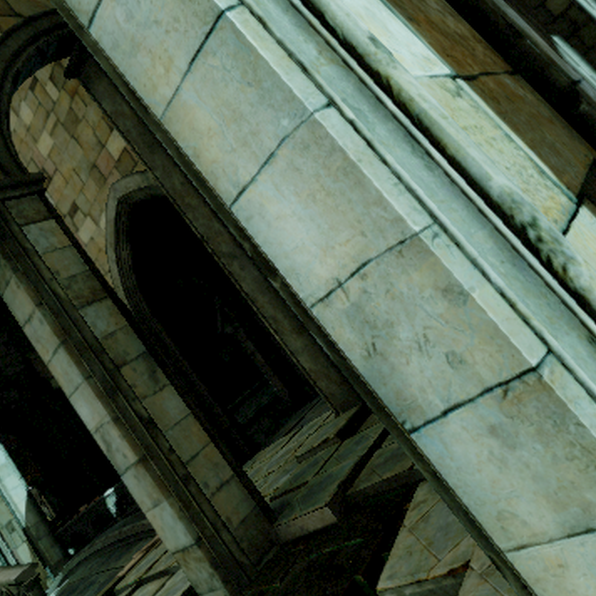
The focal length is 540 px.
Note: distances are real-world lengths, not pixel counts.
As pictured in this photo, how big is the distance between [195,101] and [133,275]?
31.3 feet

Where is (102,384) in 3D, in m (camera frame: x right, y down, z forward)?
(-1.97, 0.85, 5.20)

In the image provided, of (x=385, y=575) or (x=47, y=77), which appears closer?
(x=385, y=575)

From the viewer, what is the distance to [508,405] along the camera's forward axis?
4.97 ft

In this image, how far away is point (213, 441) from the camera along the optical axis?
5.54m

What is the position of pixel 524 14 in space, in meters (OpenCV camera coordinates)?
(2.35, -3.02, 5.86)

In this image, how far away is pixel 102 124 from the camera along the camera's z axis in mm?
9509

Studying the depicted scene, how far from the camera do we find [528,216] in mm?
1496

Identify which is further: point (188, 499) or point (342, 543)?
point (188, 499)

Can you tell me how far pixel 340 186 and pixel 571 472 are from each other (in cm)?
94

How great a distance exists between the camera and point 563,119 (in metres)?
3.02

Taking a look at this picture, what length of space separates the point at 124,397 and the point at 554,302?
450 centimetres

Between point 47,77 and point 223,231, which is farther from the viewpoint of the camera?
point 47,77

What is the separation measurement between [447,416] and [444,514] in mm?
2192

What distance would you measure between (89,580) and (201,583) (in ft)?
23.6

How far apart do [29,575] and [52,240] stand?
528cm

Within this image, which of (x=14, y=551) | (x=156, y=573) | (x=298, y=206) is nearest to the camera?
(x=298, y=206)

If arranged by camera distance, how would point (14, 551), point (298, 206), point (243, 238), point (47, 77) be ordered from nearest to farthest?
point (298, 206), point (243, 238), point (47, 77), point (14, 551)

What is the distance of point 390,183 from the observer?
1495mm

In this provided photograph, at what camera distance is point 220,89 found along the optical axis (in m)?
1.60

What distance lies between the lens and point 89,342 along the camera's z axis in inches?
205

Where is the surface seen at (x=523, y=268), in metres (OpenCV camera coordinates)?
(0.58, -0.09, 1.52)

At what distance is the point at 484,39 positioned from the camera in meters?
3.06
